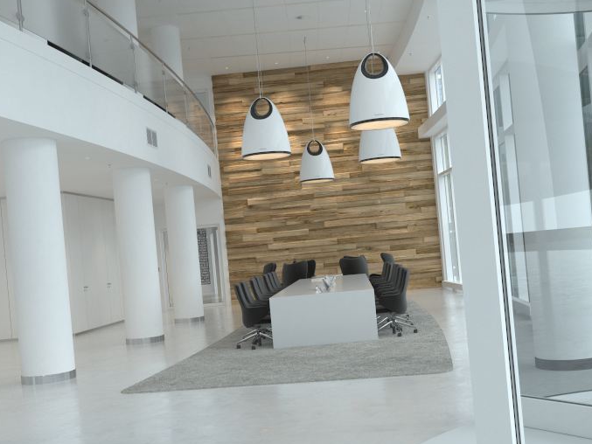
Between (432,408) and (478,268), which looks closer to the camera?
(478,268)

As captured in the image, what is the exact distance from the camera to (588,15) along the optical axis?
2.37m

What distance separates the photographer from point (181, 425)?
6.51m

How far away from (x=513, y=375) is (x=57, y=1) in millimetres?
9198

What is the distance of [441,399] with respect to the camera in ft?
21.4

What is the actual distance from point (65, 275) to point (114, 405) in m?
2.85

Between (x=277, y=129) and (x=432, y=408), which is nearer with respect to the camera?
(x=432, y=408)

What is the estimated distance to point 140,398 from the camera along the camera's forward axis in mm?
8055

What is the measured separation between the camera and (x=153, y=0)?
1598cm

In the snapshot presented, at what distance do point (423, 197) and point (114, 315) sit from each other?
29.9ft

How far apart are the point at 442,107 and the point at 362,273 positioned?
14.4 ft

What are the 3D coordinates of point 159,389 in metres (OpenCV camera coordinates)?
(-1.47, 1.81, 8.41)

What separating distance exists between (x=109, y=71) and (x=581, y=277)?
10445 mm

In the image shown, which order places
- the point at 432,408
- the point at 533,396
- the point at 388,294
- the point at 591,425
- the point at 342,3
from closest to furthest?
the point at 591,425
the point at 533,396
the point at 432,408
the point at 388,294
the point at 342,3

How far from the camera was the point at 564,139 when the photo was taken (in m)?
2.44

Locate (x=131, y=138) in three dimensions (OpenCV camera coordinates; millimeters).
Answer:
(-2590, -1315, 12415)

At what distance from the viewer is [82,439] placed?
20.8ft

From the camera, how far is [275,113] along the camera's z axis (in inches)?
534

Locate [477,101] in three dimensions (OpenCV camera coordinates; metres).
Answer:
(0.63, -0.42, 2.67)

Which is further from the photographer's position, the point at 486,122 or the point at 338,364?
the point at 338,364

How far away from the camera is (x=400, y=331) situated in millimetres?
11105

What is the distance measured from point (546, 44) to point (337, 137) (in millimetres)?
19967

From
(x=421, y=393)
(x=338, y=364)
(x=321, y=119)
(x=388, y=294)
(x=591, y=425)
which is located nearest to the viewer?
(x=591, y=425)
